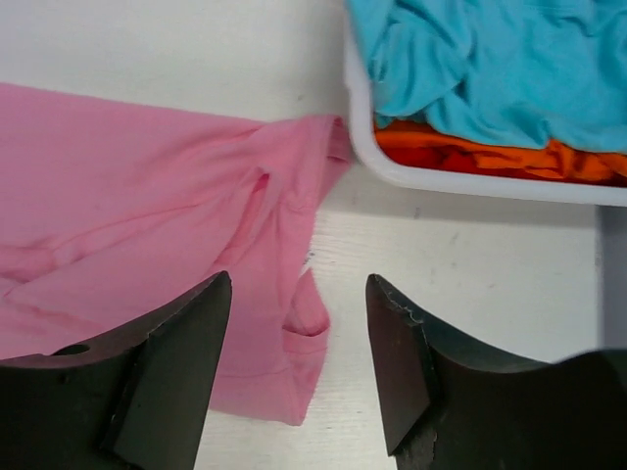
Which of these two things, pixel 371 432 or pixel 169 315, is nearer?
pixel 169 315

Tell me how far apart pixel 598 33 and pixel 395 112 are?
0.227 metres

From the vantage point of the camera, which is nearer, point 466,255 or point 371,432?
point 371,432

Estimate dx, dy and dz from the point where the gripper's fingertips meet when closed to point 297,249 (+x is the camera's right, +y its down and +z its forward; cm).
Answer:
(-0.7, -1.0, 16.0)

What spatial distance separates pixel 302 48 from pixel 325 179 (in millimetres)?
122

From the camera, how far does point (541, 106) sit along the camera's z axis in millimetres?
332

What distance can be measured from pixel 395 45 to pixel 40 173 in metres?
0.281

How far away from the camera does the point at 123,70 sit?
31.4 cm

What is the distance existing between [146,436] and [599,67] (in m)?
0.434

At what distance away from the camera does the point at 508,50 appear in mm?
311

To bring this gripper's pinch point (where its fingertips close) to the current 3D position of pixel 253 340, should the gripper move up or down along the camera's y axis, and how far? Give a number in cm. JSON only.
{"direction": "down", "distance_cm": 6.4}

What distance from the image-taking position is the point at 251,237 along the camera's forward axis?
30.8cm

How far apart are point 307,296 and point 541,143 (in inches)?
8.48

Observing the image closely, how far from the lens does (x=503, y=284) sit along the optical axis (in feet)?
1.221

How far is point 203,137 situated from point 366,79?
0.151 meters

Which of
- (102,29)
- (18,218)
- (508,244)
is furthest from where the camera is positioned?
(508,244)

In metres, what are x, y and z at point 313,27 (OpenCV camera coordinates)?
(0.000, -0.195, 0.350)

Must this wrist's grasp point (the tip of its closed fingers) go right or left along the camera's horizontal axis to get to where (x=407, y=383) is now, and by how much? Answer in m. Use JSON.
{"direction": "right", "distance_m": 0.027}

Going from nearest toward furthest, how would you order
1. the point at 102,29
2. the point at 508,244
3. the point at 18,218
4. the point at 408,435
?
the point at 408,435
the point at 18,218
the point at 102,29
the point at 508,244

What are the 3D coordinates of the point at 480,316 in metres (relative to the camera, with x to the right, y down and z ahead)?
(0.159, 0.073, 0.364)

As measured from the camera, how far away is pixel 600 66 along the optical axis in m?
0.337

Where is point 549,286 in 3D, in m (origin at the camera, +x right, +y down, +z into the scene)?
(0.237, 0.046, 0.382)

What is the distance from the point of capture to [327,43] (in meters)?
0.351

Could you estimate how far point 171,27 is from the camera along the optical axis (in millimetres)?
324

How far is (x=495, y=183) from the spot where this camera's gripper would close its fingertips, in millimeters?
178

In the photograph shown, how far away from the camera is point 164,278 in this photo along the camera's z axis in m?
0.308

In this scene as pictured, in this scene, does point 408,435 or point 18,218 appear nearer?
point 408,435
